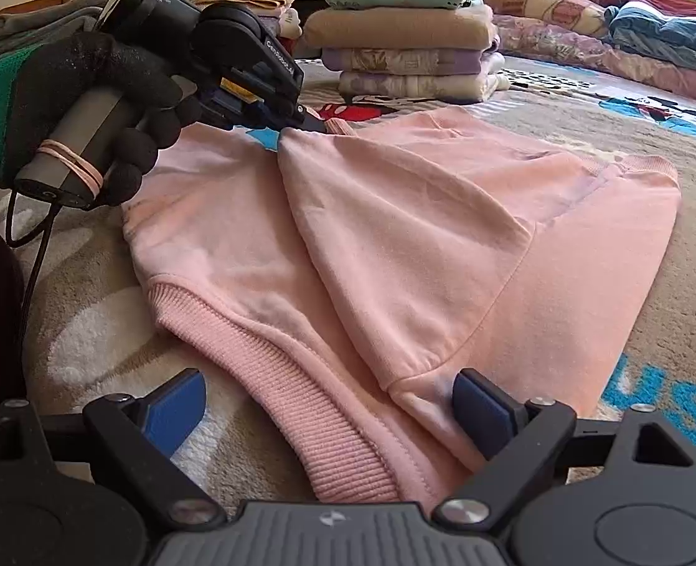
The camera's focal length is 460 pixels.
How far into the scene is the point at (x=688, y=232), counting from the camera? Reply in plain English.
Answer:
25.2 cm or so.
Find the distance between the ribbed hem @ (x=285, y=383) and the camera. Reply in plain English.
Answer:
Roughly 15.3 cm from the viewpoint.
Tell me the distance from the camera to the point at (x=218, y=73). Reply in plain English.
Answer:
Roughly 26.2 cm.
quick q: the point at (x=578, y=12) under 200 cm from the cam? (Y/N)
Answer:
Y
